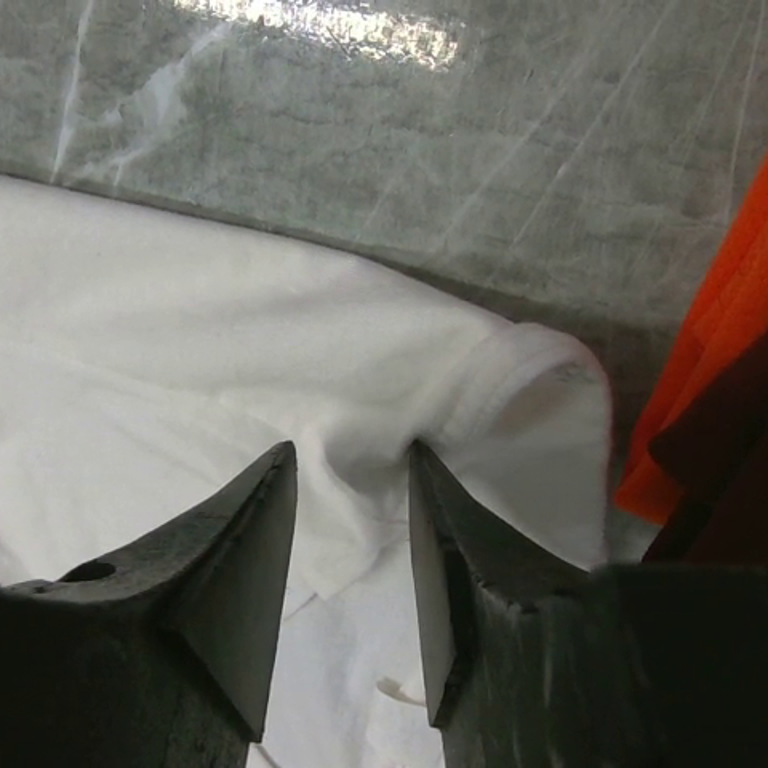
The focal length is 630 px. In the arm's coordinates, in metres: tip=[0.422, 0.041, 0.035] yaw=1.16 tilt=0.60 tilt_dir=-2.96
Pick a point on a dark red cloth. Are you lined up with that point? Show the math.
Dark red cloth: pixel (767, 455)
Spot straight below the gripper: (370, 435)
Error right in the picture ≈ 0.077 m
Error up in the picture ≈ 0.028 m (measured parallel to the ground, though from here the point appears below the landing spot)
Picture right, in the arm's axes = (cos(yaw), sin(yaw)) = (cos(1.16), sin(1.16)) = (0.399, 0.917)
Picture up, in the arm's axes = (-sin(yaw), cos(yaw)) = (-0.917, 0.399)
Move = error right · picture right + error up · picture up = 0.077 · (0.399, 0.917) + 0.028 · (-0.917, 0.399) = (0.005, 0.082) m
Target = tip + move = (0.422, 0.041) + (0.005, 0.082) = (0.427, 0.123) m
Length of the move = √(0.005² + 0.082²) = 0.082 m
Lined up (within 0.02 m)? 0.082 ≥ 0.02, so no
